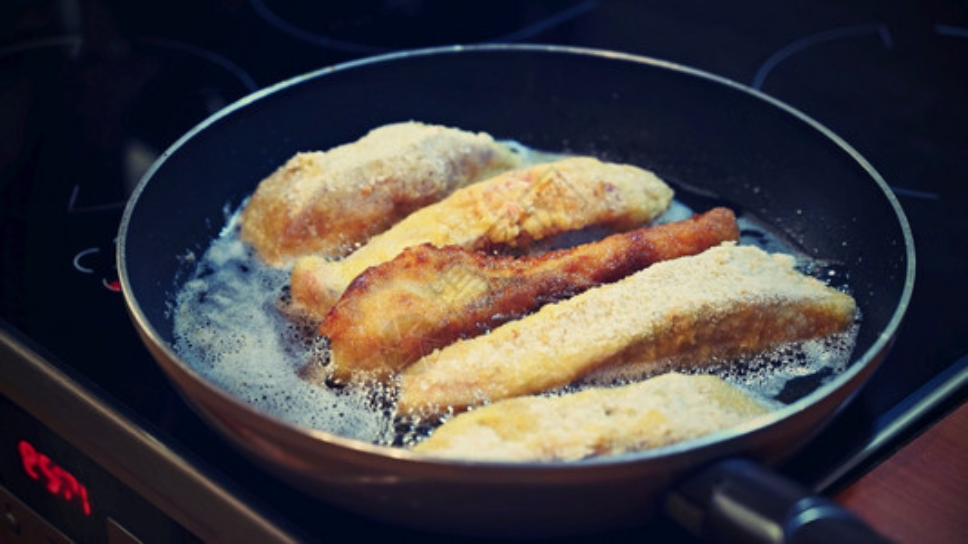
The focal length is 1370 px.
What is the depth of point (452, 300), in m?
0.470
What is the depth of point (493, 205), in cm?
51.7
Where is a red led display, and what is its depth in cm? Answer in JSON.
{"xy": [53, 476], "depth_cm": 47.3}
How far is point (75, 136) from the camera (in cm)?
59.6
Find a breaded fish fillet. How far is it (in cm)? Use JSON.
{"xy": [635, 327], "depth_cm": 45.4}
